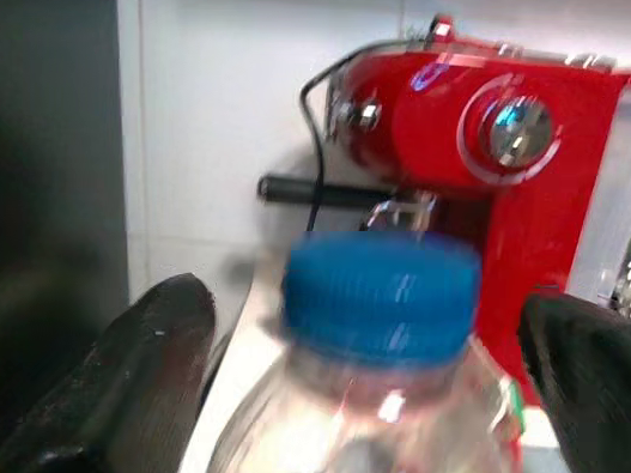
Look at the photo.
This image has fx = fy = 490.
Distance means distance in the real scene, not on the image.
Q: distance between the spot at column 526, row 149 and the spot at column 323, row 340?

Approx. 31 centimetres.

How far from the camera would you say the spot at column 307, row 303 is?

Approx. 8 centimetres.

What depth would a depth sensor at the camera report for the spot at column 435, row 333?

Approx. 8 centimetres.

Distance of the spot at column 292, row 270 from the lens?

Approx. 8 centimetres.

